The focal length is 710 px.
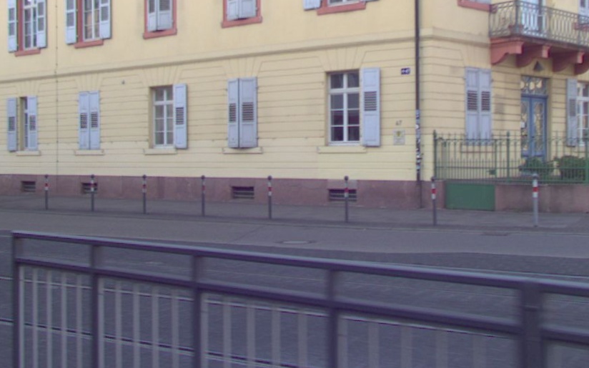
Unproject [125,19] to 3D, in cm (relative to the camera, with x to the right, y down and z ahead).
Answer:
(-578, -547, 2421)

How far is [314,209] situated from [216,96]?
5.15 meters

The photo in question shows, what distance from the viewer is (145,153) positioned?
23756mm

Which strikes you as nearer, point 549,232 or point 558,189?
point 549,232

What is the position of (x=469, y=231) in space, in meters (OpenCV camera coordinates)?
(3.40, 0.89, 13.81)

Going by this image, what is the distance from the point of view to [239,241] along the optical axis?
498 inches

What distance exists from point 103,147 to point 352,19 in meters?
10.6

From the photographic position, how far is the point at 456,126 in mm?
18479

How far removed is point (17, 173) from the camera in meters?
27.8

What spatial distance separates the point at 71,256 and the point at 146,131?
13692mm

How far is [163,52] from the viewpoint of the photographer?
2322 centimetres

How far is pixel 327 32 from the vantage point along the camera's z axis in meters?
19.6

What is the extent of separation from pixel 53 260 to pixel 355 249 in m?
4.42

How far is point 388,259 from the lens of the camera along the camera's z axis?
379 inches

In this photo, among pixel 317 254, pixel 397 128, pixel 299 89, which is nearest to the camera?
pixel 317 254

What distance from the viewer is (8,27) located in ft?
91.8

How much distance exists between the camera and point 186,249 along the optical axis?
1082 centimetres

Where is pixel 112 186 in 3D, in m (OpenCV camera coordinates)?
(-6.28, 0.09, 24.77)

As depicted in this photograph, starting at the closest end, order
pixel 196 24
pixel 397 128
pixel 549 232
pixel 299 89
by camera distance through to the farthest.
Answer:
pixel 549 232
pixel 397 128
pixel 299 89
pixel 196 24

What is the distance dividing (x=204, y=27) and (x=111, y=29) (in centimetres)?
429

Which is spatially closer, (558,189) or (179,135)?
(558,189)

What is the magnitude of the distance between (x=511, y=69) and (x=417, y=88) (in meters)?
3.66
